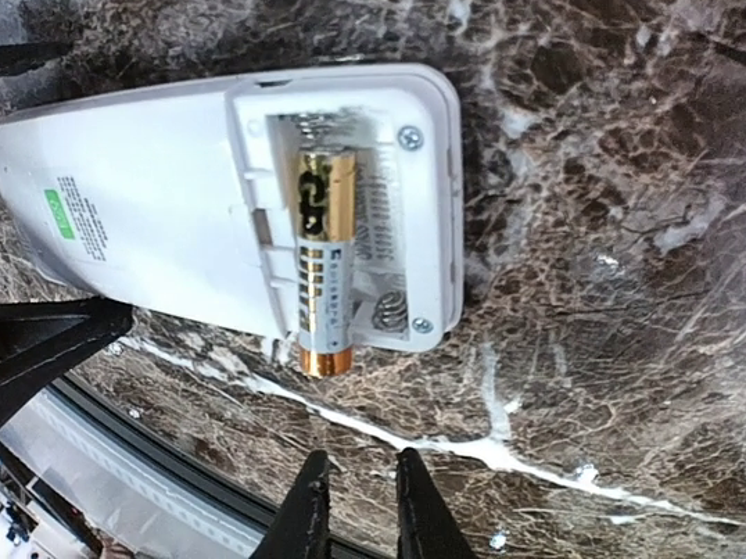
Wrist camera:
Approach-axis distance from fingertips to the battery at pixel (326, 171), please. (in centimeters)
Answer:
About 1.1 centimeters.
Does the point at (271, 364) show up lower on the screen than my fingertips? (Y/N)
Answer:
N.
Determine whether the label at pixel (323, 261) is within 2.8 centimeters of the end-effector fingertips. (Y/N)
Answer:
N.
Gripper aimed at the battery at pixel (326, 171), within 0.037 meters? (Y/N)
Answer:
N.
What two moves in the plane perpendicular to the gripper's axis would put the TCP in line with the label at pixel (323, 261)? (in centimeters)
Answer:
Left by 0.7 centimeters / up by 4.7 centimeters.
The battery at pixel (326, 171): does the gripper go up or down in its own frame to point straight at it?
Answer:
Up.
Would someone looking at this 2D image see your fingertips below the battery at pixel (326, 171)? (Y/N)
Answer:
Y.
